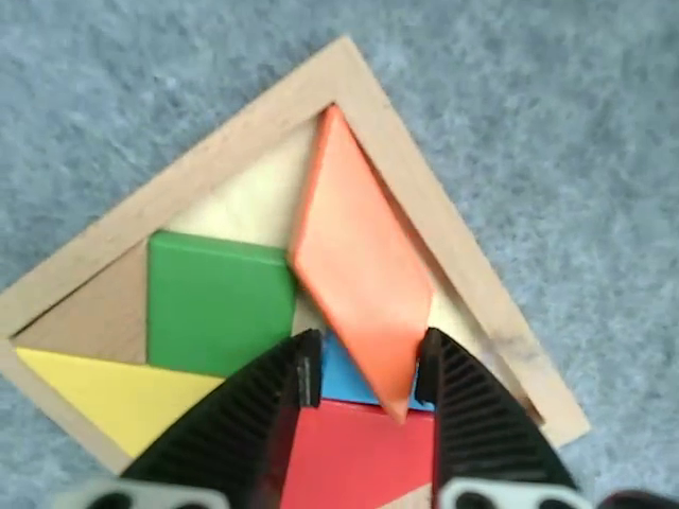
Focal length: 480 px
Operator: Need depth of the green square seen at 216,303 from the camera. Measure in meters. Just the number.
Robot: 0.115
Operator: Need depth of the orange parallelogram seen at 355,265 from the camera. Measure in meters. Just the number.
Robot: 0.108
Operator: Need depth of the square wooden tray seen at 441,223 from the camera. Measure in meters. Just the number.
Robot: 0.110
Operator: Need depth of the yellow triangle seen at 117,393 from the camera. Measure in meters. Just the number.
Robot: 0.125
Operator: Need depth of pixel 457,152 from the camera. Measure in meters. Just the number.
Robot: 0.112
